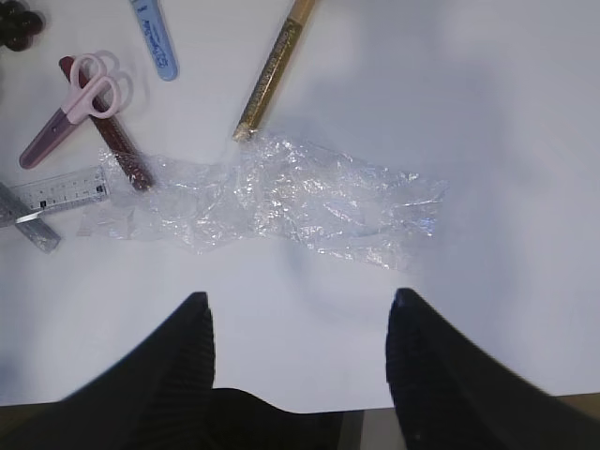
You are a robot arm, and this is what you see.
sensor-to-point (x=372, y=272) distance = 343 millimeters
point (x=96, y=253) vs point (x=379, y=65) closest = point (x=379, y=65)
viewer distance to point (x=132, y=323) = 386 millimeters
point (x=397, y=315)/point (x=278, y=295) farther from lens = point (x=278, y=295)
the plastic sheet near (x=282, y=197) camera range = 357 millimeters
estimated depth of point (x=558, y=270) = 315 millimeters
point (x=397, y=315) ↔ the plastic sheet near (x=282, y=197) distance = 255 millimeters
